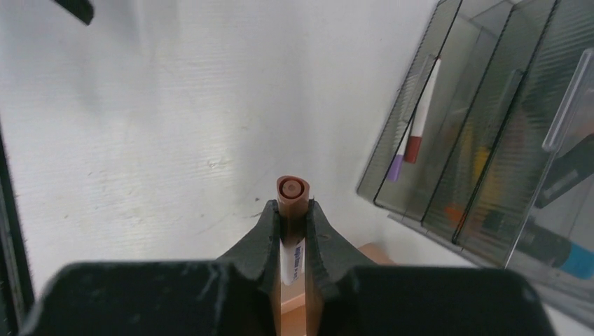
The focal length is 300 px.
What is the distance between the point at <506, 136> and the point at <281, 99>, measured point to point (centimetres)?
21.3 centimetres.
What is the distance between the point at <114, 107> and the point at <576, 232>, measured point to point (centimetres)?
43.9 centimetres.
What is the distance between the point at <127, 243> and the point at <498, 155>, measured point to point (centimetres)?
36.5 centimetres.
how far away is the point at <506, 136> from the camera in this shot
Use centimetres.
25.5 centimetres.
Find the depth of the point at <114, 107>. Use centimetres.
30.0 centimetres.
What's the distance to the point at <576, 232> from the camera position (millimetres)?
255 millimetres.
